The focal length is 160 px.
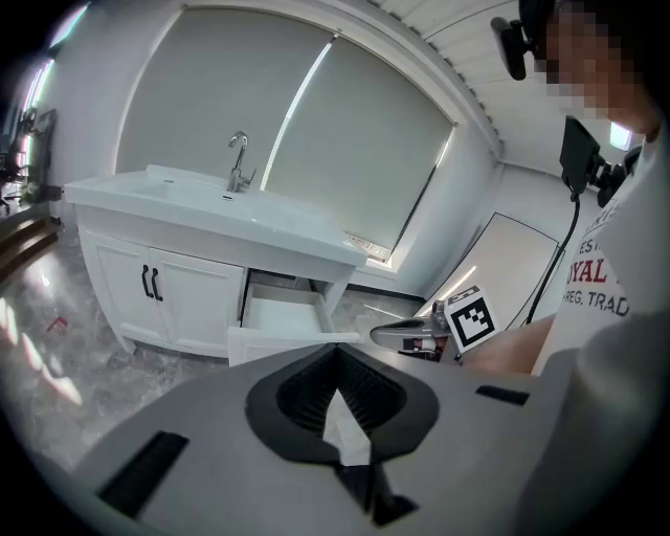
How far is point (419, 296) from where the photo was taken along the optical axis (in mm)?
2557

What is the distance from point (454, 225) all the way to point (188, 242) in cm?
279.2

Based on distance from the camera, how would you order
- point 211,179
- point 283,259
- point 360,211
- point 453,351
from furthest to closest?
point 360,211, point 211,179, point 283,259, point 453,351

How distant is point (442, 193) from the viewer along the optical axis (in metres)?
1.688

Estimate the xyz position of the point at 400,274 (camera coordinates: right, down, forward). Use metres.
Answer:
(0.910, 0.110, 2.158)

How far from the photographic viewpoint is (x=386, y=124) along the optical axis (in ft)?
4.314

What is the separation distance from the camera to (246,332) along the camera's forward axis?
0.271 m

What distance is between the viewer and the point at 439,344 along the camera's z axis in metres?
0.196

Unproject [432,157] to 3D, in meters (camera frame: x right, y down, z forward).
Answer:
(1.256, -1.430, 1.632)

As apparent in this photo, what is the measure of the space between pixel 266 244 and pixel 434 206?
2.100 meters

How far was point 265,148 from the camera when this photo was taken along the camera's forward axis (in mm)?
1177

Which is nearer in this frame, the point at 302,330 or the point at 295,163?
the point at 302,330

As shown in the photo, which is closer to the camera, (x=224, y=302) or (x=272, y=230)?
(x=272, y=230)

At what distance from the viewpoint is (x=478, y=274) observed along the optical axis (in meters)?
1.557

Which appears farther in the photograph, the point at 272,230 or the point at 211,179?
the point at 211,179

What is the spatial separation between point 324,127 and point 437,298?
2365 mm

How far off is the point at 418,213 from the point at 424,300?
1558mm

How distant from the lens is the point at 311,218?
0.707 m

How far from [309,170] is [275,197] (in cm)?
86.8

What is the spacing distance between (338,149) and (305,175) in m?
0.429

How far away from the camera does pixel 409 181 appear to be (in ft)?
5.705

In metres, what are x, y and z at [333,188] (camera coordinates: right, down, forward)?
(-0.031, -0.822, 1.564)

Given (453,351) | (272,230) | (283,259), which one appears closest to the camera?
(453,351)
